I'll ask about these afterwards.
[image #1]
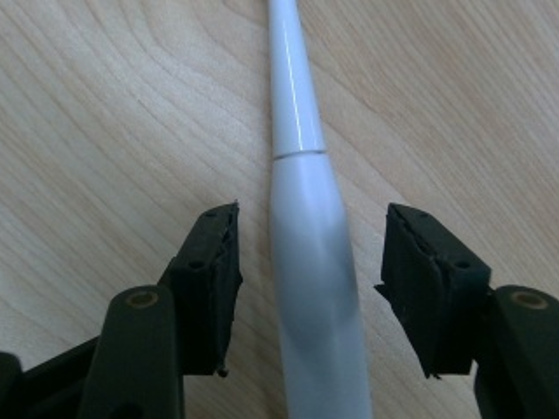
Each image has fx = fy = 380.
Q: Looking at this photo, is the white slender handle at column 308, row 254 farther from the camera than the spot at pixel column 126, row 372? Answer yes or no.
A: yes
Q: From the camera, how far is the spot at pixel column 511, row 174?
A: 5.3 inches
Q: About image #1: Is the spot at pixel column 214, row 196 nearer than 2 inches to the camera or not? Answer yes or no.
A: no
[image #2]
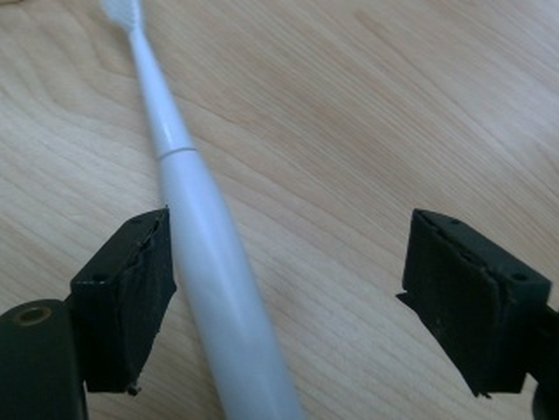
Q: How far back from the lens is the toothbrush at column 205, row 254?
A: 4.9 inches
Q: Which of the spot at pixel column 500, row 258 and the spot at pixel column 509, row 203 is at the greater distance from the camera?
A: the spot at pixel column 509, row 203
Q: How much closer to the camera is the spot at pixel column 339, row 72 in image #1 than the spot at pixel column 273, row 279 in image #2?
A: 1.1 inches
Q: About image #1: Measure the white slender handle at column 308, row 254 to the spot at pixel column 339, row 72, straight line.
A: 2.6 inches
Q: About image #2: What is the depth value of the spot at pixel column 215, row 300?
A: 4.5 inches
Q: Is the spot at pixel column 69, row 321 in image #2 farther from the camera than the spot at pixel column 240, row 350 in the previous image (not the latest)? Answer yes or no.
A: no
